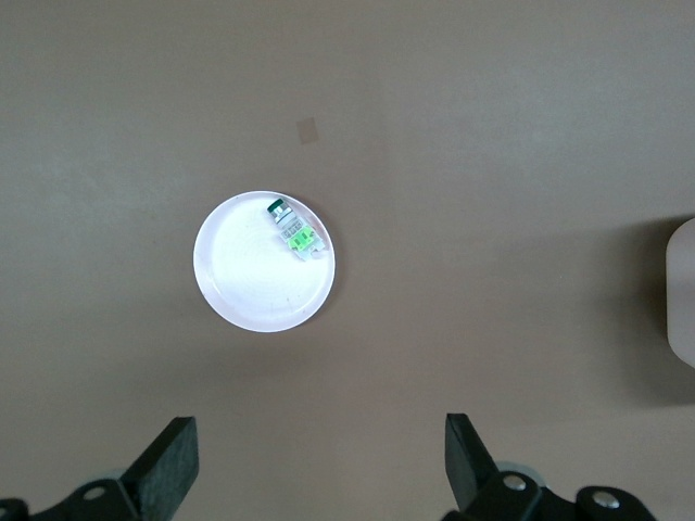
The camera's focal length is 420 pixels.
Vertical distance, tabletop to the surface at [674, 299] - 2.1 cm.
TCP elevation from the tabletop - 39.9 cm.
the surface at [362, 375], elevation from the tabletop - 0.0 cm.
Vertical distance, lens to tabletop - 55.1 cm.
